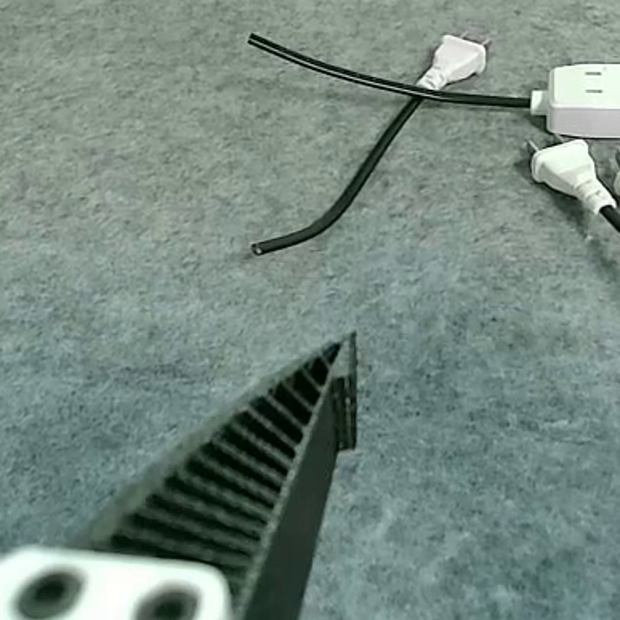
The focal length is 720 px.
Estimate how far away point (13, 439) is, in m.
0.231
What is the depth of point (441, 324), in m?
0.259
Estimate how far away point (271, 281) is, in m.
0.271
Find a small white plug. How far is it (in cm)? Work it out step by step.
Location: (566, 165)
Edge pixels: (547, 185), (593, 163)
Apparent size = √((593 - 547)² + (185 - 163)²) = 51 px
True size ≈ 2.0 cm
Distance from the camera = focal length × true size / apparent size = 720 × 2.0 / 51 = 28.2 cm
